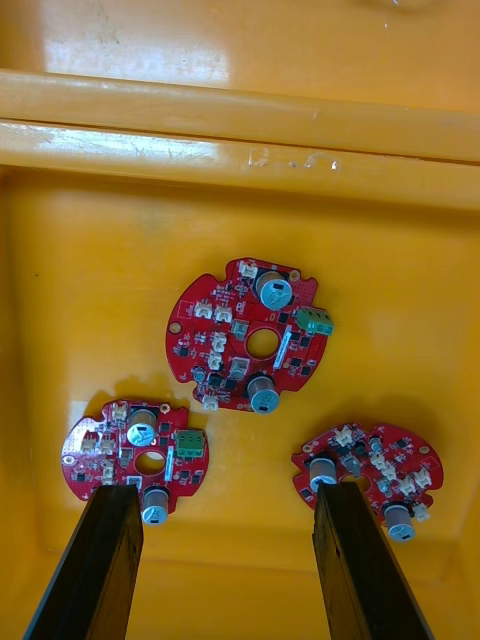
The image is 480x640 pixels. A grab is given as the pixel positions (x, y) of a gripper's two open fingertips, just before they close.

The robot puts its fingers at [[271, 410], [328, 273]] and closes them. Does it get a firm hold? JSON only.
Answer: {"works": true}

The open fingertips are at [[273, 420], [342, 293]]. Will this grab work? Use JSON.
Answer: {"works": true}

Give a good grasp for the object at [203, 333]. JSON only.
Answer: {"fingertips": [[153, 334], [292, 250]]}

